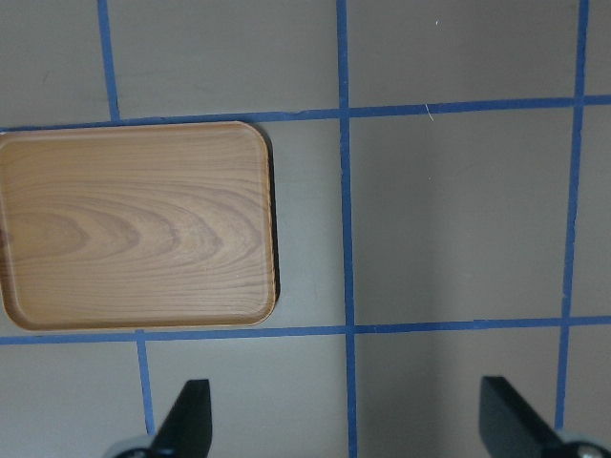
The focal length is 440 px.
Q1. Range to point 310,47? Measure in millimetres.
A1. 449 mm or so.

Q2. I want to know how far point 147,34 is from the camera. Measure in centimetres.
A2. The depth is 45.0 cm.

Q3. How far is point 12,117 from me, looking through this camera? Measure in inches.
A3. It's roughly 18.4 in from the lens.

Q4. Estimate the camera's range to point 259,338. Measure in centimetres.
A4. Maybe 50.6 cm.

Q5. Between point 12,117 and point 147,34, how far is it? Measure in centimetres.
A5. That's roughly 17.1 cm.

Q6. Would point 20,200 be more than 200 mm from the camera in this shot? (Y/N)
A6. Y.

